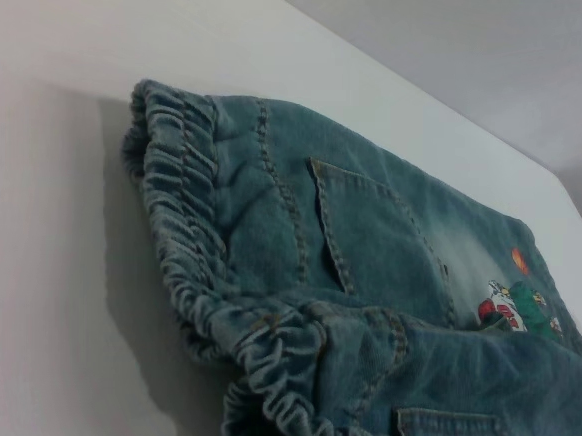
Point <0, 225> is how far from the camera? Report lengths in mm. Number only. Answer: 214
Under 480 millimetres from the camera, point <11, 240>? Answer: yes
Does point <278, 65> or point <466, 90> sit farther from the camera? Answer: point <466, 90>
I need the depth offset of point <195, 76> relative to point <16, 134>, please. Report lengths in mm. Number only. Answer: 114
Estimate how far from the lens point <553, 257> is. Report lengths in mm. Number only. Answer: 689
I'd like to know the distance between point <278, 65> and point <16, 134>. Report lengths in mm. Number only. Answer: 234
